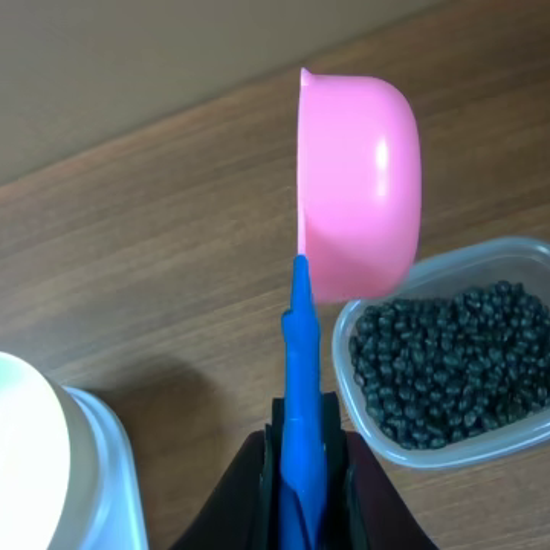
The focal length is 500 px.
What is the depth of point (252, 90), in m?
0.511
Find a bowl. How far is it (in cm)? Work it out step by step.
Pixel: (523, 260)
Endpoints: (444, 253), (509, 450)
Size in pixels = sqrt((509 - 444)^2 + (450 - 253)^2) = 207 px
Actual size: about 12.2 cm
Depth = focal length * actual size / size in pixels = 500 * 12.2 / 207 = 29.5 cm
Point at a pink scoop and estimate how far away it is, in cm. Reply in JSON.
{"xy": [358, 127], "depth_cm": 12.8}
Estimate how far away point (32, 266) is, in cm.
47.8
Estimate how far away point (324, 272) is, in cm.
13.7
